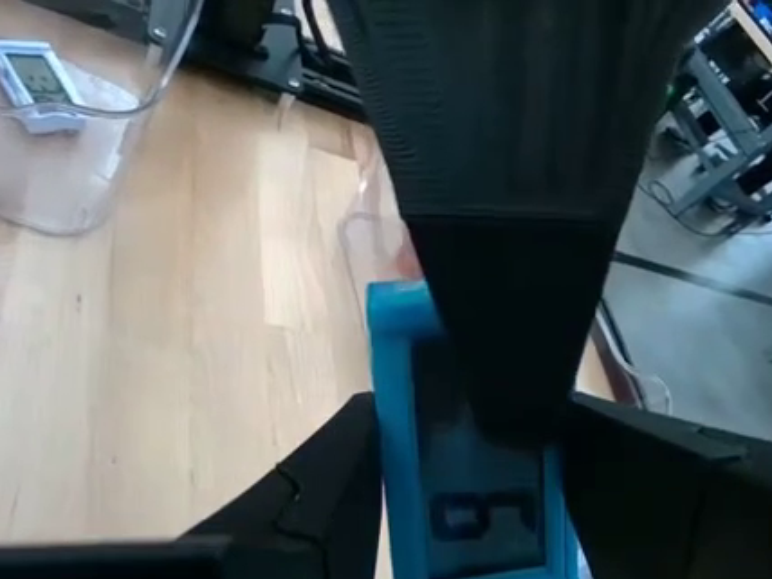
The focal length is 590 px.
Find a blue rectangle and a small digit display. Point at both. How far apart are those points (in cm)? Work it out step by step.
Blue rectangle: pixel (484, 543), depth ≈ 10.2 cm
Small digit display: pixel (480, 477), depth ≈ 10.0 cm
Difference across the image ≈ 1.2 cm
Depth difference = 10.2 − 10.0 = 0.2 cm
Straight-line distance = √(difference across the image² + depth difference²) = √(1.2² + 0.2²) = 1.2 cm
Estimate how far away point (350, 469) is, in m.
0.073
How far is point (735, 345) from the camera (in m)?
2.799
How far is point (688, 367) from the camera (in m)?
2.452
